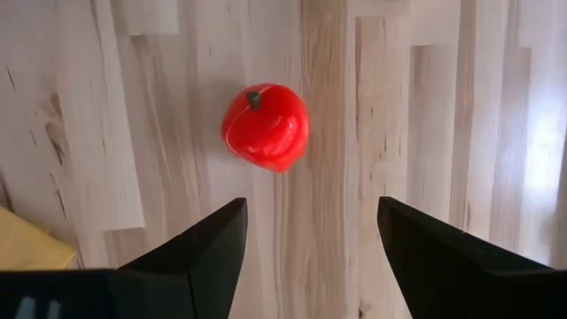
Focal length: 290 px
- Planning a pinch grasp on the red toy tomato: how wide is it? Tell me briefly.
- Best guess: 5.7 centimeters.
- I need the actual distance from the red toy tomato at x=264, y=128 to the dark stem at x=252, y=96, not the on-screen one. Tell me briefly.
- Around 2.1 centimeters.
